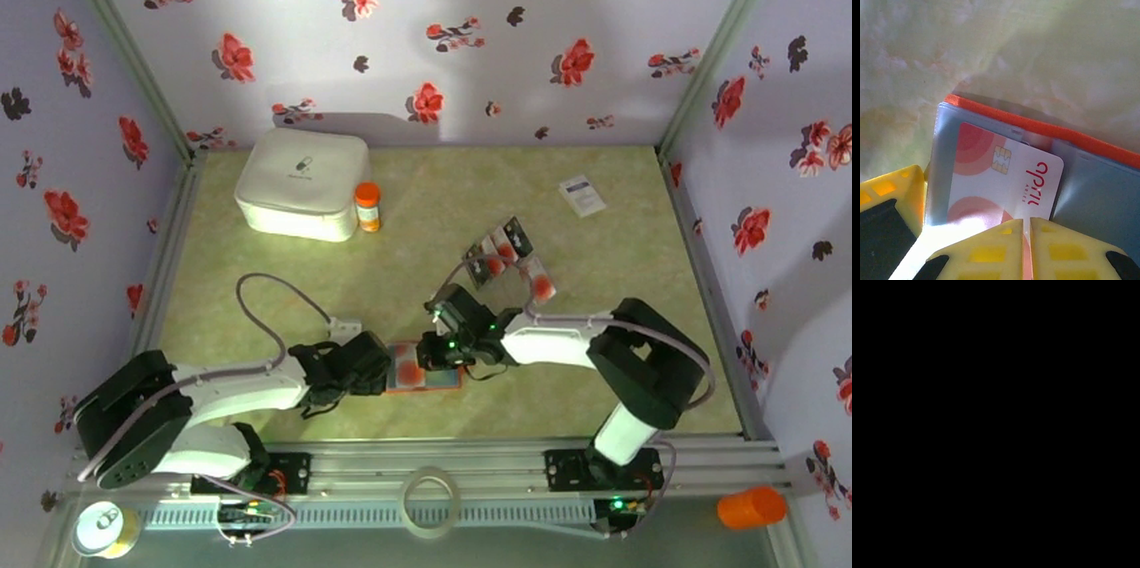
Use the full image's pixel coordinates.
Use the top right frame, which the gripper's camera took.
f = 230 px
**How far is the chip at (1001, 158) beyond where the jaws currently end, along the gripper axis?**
22 millimeters.

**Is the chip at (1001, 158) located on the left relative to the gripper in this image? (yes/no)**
Yes.

